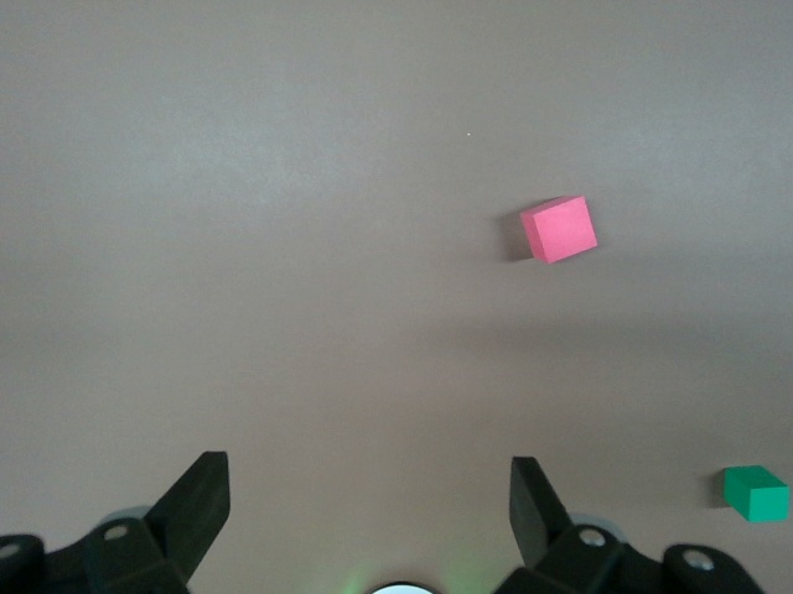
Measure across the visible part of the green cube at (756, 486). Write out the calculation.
Real size ~ 7.3 cm
Edges: (756, 465), (756, 521)
Apparent size = 521 - 465 = 56 px
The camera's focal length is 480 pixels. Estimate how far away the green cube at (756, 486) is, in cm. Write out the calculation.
Depth = focal length * real size / apparent size = 480 * 7.3 / 56 = 62.6 cm
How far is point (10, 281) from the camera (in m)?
0.62
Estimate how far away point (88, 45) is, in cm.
56.0
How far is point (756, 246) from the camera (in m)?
0.60
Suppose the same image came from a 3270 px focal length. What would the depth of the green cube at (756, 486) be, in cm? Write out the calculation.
Depth = focal length * real size / apparent size = 3270 * 7.3 / 56 = 426.3 cm
